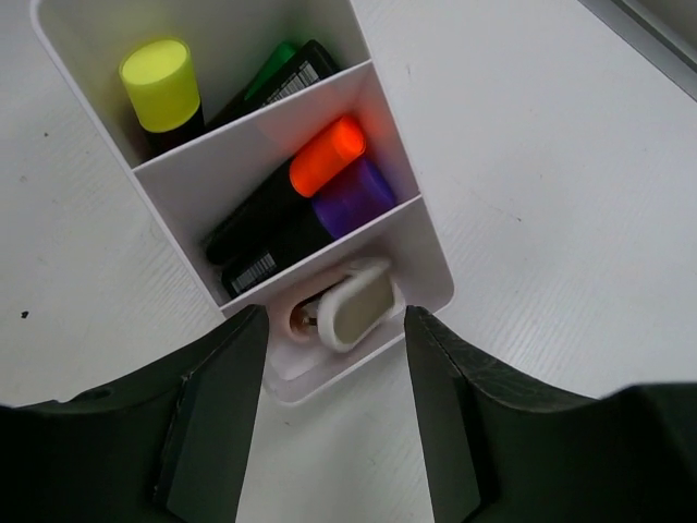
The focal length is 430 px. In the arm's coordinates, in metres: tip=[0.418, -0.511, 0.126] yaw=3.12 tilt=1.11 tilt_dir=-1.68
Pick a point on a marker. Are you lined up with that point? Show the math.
Marker: pixel (289, 190)
Spot straight below the gripper: (321, 325)
Offset right in the image ≈ -0.016 m
Offset up in the image ≈ 0.060 m
Image right, in the arm's axes = (cos(yaw), sin(yaw)) = (cos(3.12), sin(3.12)) = (-1.000, 0.022)
Image up, in the arm's axes = (-sin(yaw), cos(yaw)) = (-0.022, -1.000)
Move = offset right × image right + offset up × image up = -0.016 × (-1.000, 0.022) + 0.060 × (-0.022, -1.000) = (0.015, -0.060) m
New position = tip + move = (0.418, -0.511) + (0.015, -0.060) = (0.433, -0.571) m
Distance to move = √(0.015² + (-0.060)²) = 0.062 m
Lined up (within 0.02 m)? 0.062 ≥ 0.02, so no
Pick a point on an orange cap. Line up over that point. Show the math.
Orange cap: pixel (338, 146)
Spot straight below the gripper: (321, 325)
Offset right in the image ≈ 0.003 m
Offset up in the image ≈ 0.072 m
Image right, in the arm's axes = (cos(yaw), sin(yaw)) = (cos(3.12), sin(3.12)) = (-1.000, 0.022)
Image up, in the arm's axes = (-sin(yaw), cos(yaw)) = (-0.022, -1.000)
Move = offset right × image right + offset up × image up = 0.003 × (-1.000, 0.022) + 0.072 × (-0.022, -1.000) = (-0.005, -0.072) m
New position = tip + move = (0.418, -0.511) + (-0.005, -0.072) = (0.413, -0.583) m
Distance to move = √((-0.005)² + (-0.072)²) = 0.072 m
Lined up to begin with (within 0.02 m)? 0.072 ≥ 0.02, so no
